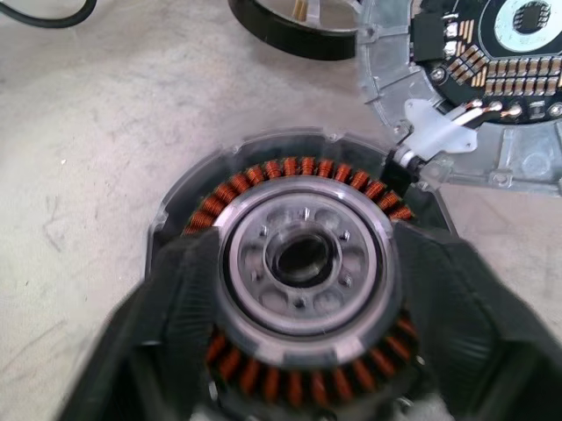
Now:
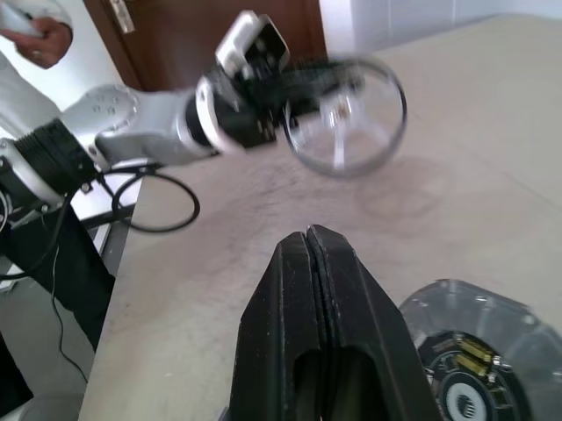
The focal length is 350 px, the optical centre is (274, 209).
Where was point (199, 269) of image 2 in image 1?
[114, 38]
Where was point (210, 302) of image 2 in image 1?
[128, 77]
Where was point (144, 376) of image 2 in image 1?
[26, 164]
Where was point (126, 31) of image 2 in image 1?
out of view
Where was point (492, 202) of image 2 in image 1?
out of view
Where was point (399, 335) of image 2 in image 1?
on the gripper
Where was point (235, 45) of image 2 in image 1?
out of view
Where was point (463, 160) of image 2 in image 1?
out of view
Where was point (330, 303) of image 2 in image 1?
on the gripper
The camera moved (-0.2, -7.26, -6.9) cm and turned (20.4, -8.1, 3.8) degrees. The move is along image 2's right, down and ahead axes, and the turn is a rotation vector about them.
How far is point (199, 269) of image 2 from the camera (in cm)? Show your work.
Same point in image 1: (114, 38)
Lens distortion: small
Corrected for the turn = (114, 38) rotated by (-20.4, 8.1, -3.8) degrees = (177, 187)
Disparity in y = 187 - 269 = -82 px
Pixels from centre = 187 - 209 = -22 px
Depth = (focal length * move down - pixels from centre * move ahead) / disparity = (350 * (-7.26) - (-22) * (-6.9)) / (-82) = (-2541 - 151.8) / (-82) = -2692.8 / (-82) = 32.8 cm
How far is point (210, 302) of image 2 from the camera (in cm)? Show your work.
Same point in image 1: (128, 77)
Lens distortion: small
Corrected for the turn = (128, 77) rotated by (-20.4, 8.1, -3.8) degrees = (187, 218)
Disparity in y = 218 - 302 = -84 px
Pixels from centre = 218 - 209 = 9 px
Depth = (focal length * move down - pixels from centre * move ahead) / disparity = (350 * (-7.26) - 9 * (-6.9)) / (-84) = (-2541 - (-62.1)) / (-84) = -2478.9 / (-84) = 29.5 cm
